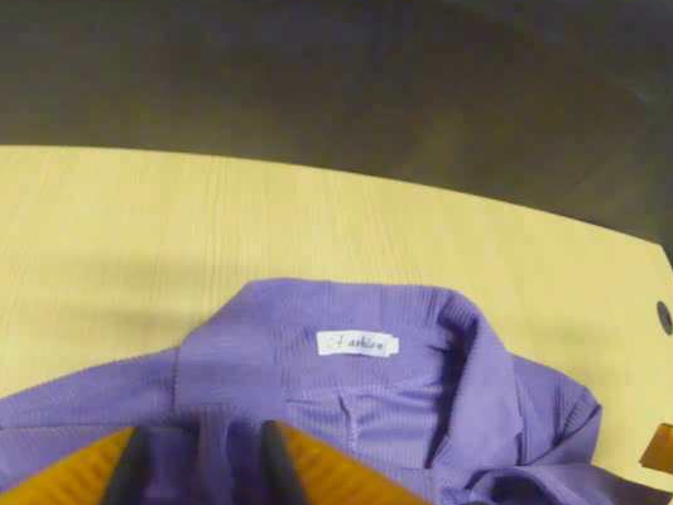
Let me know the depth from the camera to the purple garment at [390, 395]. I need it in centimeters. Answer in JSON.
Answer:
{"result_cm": 22.6}
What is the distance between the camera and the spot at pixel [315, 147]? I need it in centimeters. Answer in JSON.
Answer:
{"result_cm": 34.4}
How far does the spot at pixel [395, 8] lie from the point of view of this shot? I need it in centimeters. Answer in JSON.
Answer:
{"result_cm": 23.2}
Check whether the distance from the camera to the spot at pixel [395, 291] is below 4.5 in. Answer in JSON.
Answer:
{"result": false}
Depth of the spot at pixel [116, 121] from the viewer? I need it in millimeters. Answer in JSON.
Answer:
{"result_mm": 285}
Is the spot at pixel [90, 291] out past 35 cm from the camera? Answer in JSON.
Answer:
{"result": false}
